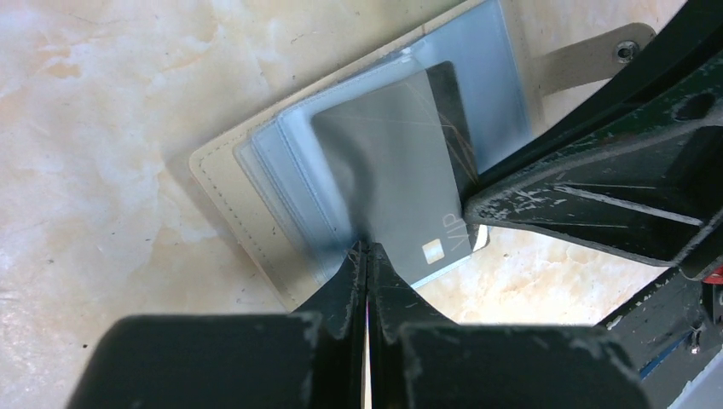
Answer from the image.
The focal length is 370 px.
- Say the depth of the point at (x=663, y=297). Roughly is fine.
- It's 29 cm away.
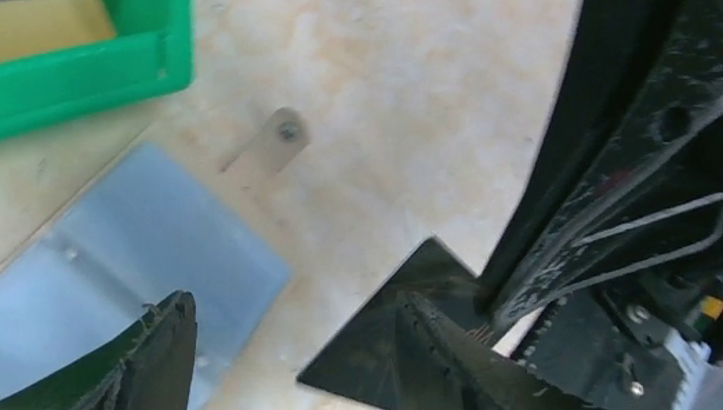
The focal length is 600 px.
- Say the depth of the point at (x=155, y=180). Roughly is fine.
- It's 27 cm away.
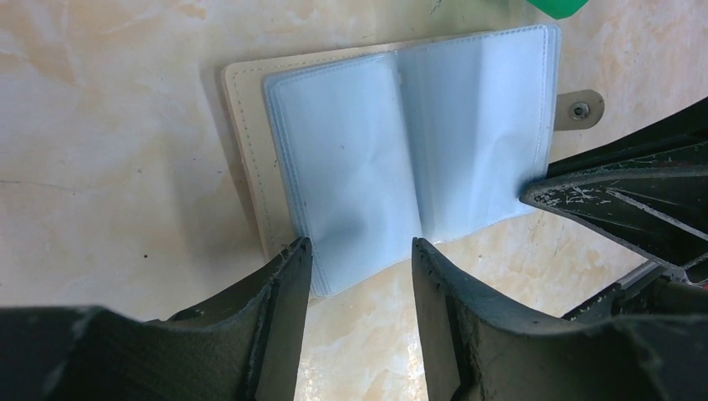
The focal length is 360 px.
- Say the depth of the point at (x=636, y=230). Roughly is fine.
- It's 17 cm away.
